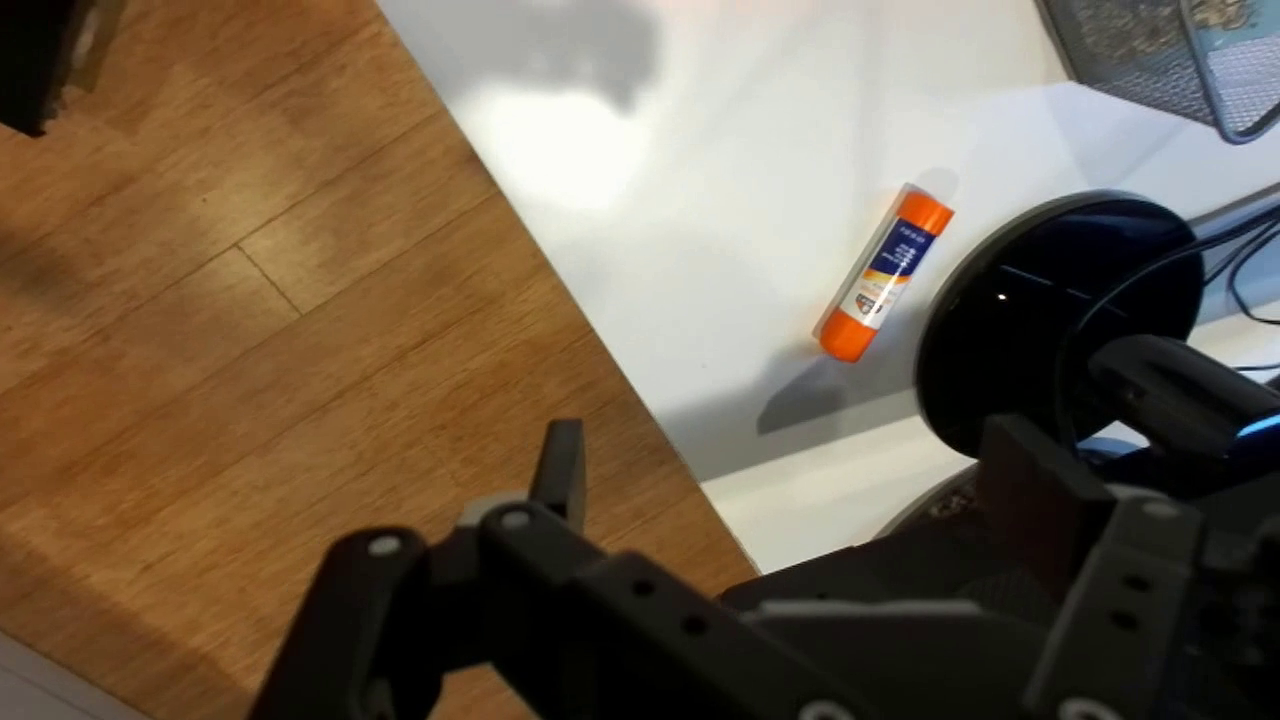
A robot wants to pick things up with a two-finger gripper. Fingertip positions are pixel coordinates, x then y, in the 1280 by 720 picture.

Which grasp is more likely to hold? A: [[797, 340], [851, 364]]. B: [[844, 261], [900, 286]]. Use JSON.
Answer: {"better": "B", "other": "slips"}

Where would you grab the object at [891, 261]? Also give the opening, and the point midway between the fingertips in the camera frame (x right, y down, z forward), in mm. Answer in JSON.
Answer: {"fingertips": [[847, 218], [899, 314]], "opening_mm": 78, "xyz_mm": [138, -57, 440]}

